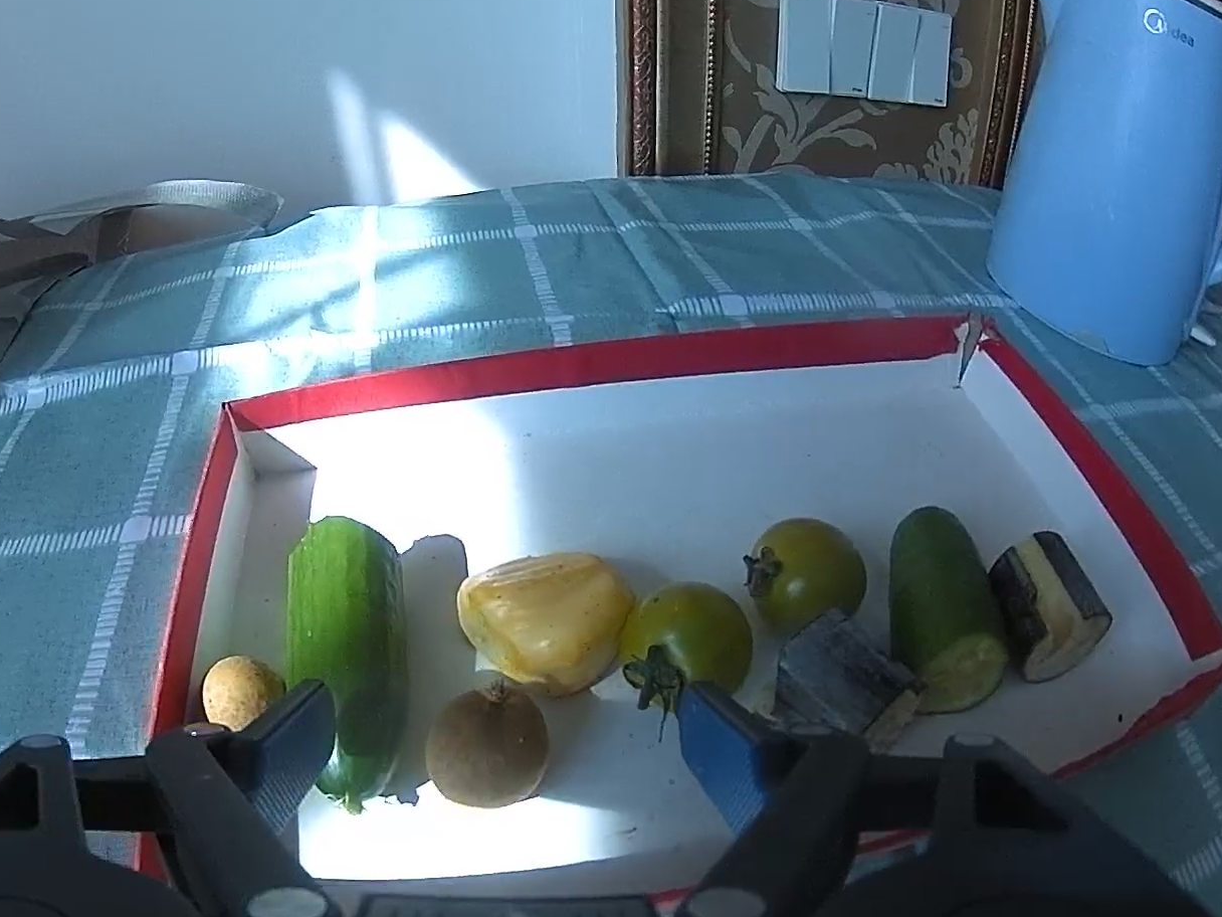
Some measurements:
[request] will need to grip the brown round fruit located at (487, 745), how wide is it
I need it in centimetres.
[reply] 3.0 cm
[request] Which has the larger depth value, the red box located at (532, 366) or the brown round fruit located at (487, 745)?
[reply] The red box
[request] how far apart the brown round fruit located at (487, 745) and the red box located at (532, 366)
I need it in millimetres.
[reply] 148 mm
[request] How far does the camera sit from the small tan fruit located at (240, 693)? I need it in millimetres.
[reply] 177 mm
